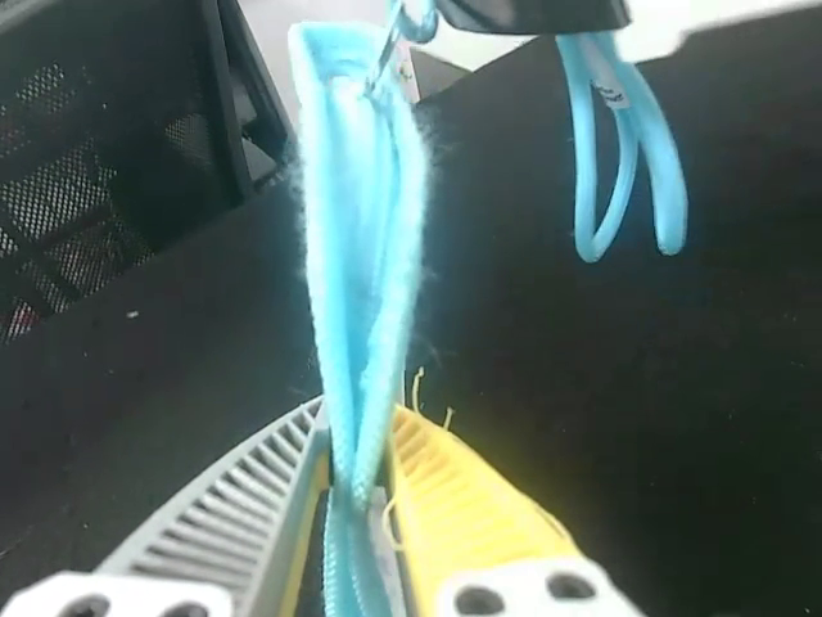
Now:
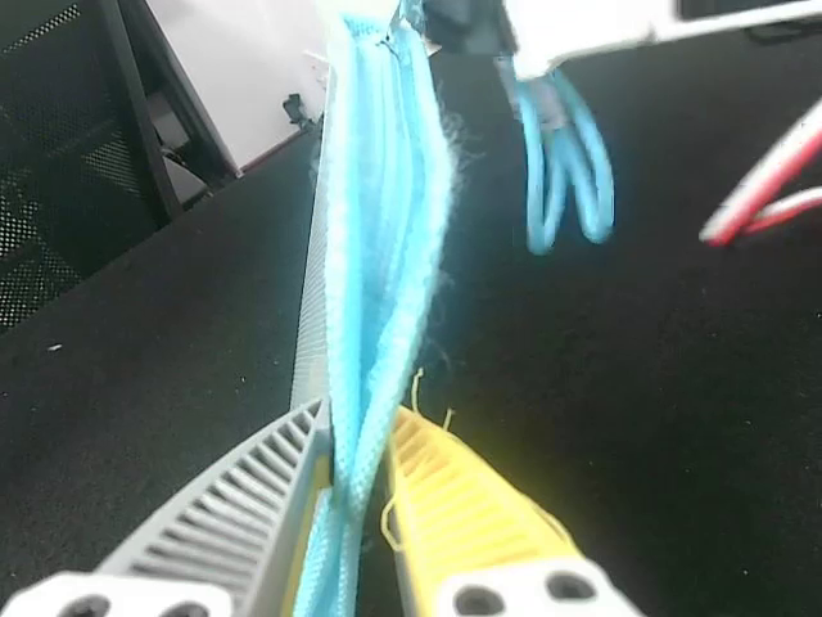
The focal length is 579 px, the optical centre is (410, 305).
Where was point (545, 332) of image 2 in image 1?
[617, 343]
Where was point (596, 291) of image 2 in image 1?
[674, 306]
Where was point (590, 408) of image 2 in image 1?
[660, 425]
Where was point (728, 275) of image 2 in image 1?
[818, 302]
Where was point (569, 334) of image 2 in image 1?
[643, 348]
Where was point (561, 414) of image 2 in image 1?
[630, 429]
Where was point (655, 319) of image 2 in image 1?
[736, 341]
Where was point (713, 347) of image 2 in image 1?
[797, 376]
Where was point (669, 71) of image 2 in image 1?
[766, 81]
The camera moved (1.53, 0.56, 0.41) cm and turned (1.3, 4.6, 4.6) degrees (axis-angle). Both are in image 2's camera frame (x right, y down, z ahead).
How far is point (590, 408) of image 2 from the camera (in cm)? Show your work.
Match in image 1: (660, 425)
Lens distortion: small
Corrected for the turn = (660, 425) rotated by (-1.3, -4.6, -4.6) degrees = (617, 417)
Shift in x = 617 − 590 = 27 px
Pixels from centre = 617 − 410 = 207 px
Depth = (focal length × move right − pixels from centre × move ahead) / shift = (579 × 1.53 − 207 × 0.41) / 27 = (885.87 − 84.87) / 27 = 801 / 27 = 29.7 cm
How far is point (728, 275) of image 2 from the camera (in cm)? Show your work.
Match in image 1: (818, 302)
Lens distortion: small
Corrected for the turn = (818, 302) rotated by (-1.3, -4.6, -4.6) degrees = (751, 286)
Shift in x = 751 − 728 = 23 px
Pixels from centre = 751 − 410 = 341 px
Depth = (focal length × move right − pixels from centre × move ahead) / shift = (579 × 1.53 − 341 × 0.41) / 23 = (885.87 − 139.81) / 23 = 746.06 / 23 = 32.4 cm
